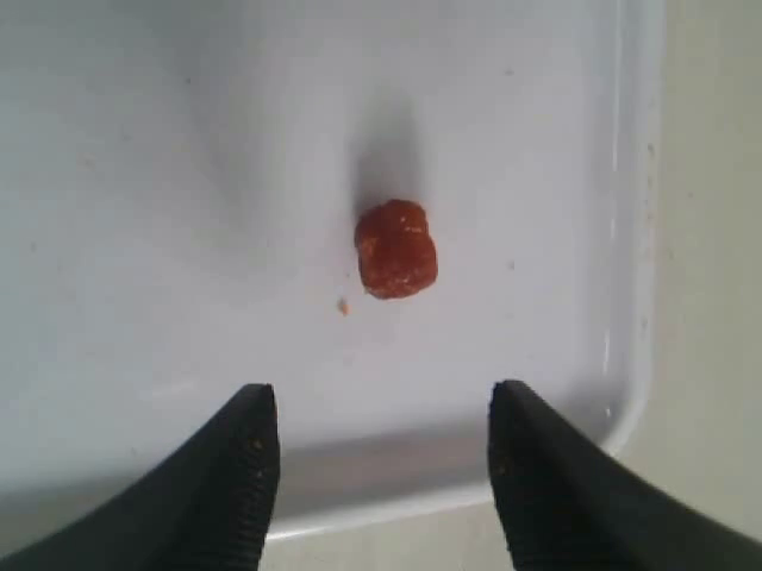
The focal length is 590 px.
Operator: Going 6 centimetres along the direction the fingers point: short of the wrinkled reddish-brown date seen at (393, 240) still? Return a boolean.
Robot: False
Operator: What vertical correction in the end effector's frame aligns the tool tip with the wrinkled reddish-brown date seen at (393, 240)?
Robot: Up by 3.0 centimetres
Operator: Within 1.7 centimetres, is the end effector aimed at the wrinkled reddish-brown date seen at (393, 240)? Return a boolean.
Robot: False
